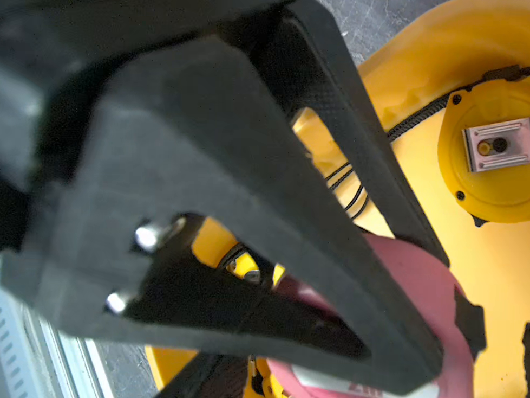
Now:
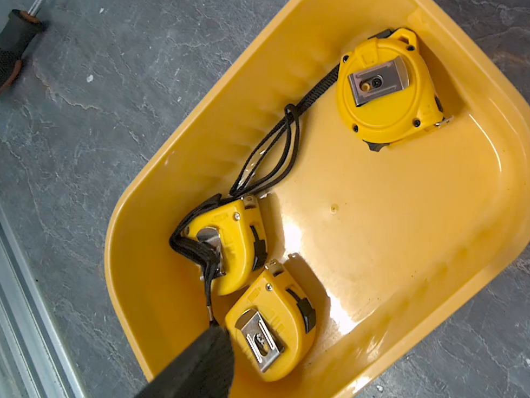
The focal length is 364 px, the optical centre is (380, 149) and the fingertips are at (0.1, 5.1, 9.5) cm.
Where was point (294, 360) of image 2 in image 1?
out of view
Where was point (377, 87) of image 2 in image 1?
[501, 151]
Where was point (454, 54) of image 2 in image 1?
out of view
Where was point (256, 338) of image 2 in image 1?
out of view
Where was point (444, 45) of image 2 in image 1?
out of view
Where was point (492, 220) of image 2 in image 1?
out of view
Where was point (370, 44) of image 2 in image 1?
[496, 88]
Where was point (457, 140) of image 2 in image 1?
out of view
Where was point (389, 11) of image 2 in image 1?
out of view
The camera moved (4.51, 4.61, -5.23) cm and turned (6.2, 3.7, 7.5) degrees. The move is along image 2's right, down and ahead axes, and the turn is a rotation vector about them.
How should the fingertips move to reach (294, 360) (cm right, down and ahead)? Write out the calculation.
Same point in image 1: out of view, so can't triangulate
Depth ≈ 22.6 cm
Right of the camera ≈ -5.4 cm
Down from the camera ≈ 12.2 cm
From the fingertips = (right, down, depth) - fingertips = (-5.4, 12.2, 22.6) - (0.1, 5.1, 9.5) = (-5.5, 7.1, 13.1) cm
Is that point where the fingertips would close? no
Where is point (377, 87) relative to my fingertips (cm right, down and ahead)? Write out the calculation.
Same point in image 1: (501, 151)
Lens distortion: small
Corrected for the turn = (501, 151) rotated by (-6.2, -3.7, -7.5) degrees = (478, 176)
Shift in x = 478 - 377 = 101 px
Pixels from centre = 478 - 380 = 98 px
Depth = (focal length × move right - pixels from centre × move ahead) / shift = (364 × 4.51 - 98 × (-5.23)) / 101 = (1641.64 - (-512.54)) / 101 = 2154.18 / 101 = 21.3 cm
Right of the camera ≈ -0.2 cm
Down from the camera ≈ -3.4 cm
From the fingertips = (right, down, depth) - fingertips = (-0.2, -3.4, 21.3) - (0.1, 5.1, 9.5) = (-0.3, -8.5, 11.8) cm
Is that point where the fingertips would close? no
